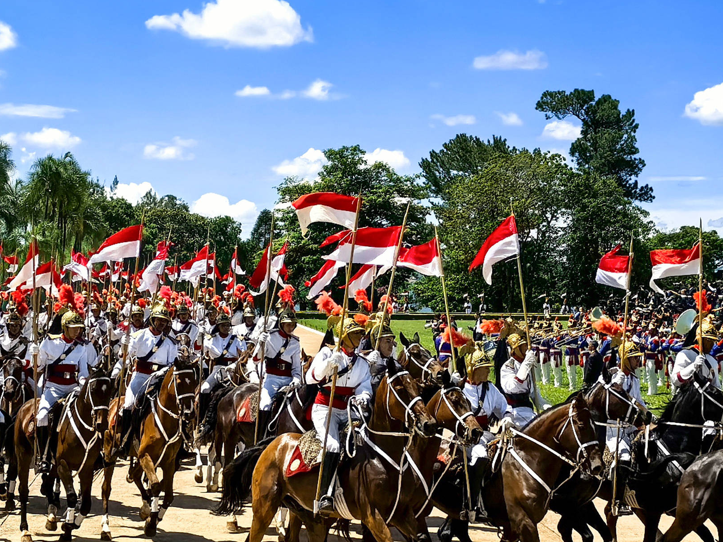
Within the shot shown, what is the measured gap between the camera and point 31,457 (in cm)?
1481

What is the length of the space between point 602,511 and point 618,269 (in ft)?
15.1

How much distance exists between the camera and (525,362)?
45.7ft

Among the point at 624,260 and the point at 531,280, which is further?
the point at 531,280

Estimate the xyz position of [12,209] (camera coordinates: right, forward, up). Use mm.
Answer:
(-23038, 67287, 4068)

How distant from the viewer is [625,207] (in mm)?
71386

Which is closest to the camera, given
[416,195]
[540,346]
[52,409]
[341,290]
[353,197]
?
[353,197]

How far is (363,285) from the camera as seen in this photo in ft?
51.7

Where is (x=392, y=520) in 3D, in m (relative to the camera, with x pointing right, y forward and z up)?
(0.30, 10.06, -2.44)

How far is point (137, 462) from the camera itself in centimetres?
1440

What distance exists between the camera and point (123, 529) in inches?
548

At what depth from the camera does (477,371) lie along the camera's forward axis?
39.9ft

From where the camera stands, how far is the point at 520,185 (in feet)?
231

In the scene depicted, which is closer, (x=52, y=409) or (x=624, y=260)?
(x=52, y=409)

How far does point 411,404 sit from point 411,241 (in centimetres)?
6207

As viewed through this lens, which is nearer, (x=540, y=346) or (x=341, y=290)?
(x=540, y=346)

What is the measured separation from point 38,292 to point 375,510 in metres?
12.9

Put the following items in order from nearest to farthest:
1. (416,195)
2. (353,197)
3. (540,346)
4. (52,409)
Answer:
(353,197) → (52,409) → (540,346) → (416,195)

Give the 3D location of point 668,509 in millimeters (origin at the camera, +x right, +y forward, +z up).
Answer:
(3591, 12153, -2797)

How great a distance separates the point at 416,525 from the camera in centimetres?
1010

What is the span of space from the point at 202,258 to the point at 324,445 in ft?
55.0

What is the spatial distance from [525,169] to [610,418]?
6101 centimetres

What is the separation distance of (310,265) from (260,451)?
64.8m
